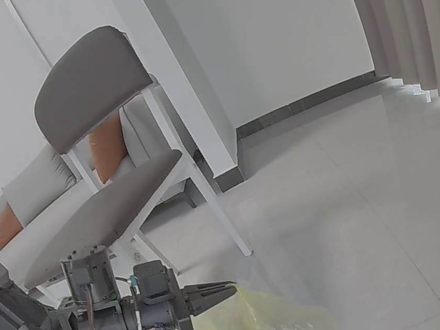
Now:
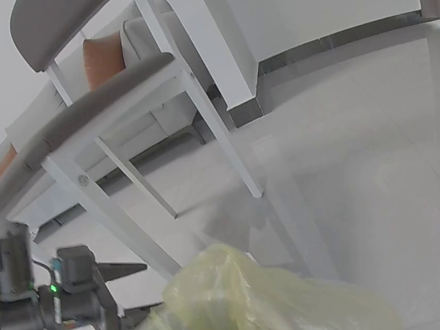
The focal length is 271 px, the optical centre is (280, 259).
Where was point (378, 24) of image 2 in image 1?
[338, 86]
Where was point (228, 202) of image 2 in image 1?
[223, 260]
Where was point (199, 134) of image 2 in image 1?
[190, 199]
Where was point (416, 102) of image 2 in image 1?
[371, 164]
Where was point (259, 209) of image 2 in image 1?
[249, 264]
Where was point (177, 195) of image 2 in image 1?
[177, 254]
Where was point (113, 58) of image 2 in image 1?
[114, 136]
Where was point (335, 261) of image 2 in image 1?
[314, 301]
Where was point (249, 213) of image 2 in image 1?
[243, 269]
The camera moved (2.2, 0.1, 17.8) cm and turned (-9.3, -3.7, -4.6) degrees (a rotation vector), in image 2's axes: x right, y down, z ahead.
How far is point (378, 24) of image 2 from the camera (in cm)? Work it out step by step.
Same point in image 1: (338, 86)
Lens distortion: too large to triangulate
Depth by eye ≈ 133.1 cm
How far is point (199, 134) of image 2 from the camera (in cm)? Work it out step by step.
Same point in image 1: (190, 199)
Lens distortion: too large to triangulate
Depth by eye ≈ 117.1 cm
